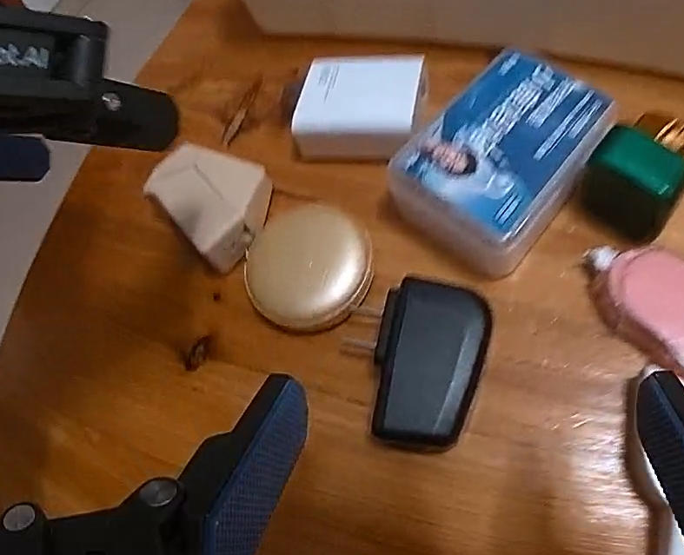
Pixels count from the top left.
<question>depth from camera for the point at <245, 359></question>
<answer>21.4 centimetres</answer>
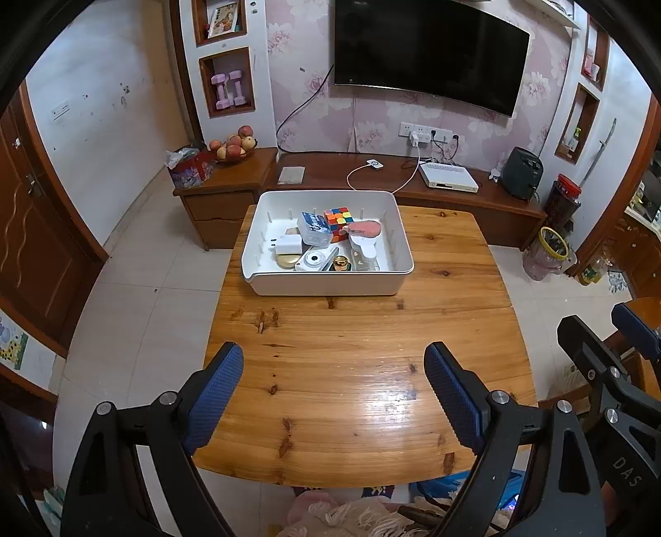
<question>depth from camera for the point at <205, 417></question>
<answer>7.3 centimetres</answer>
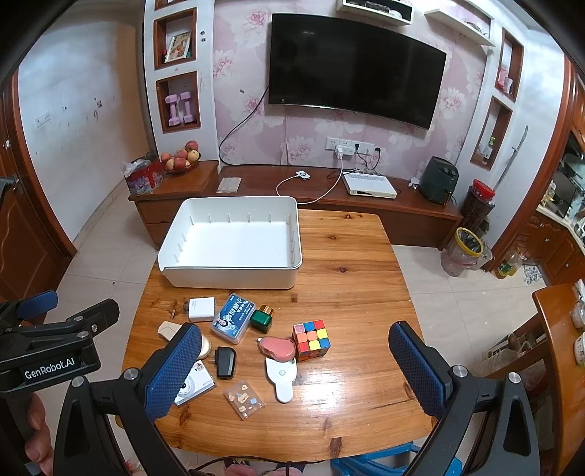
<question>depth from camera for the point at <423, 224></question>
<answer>135.0 centimetres</answer>
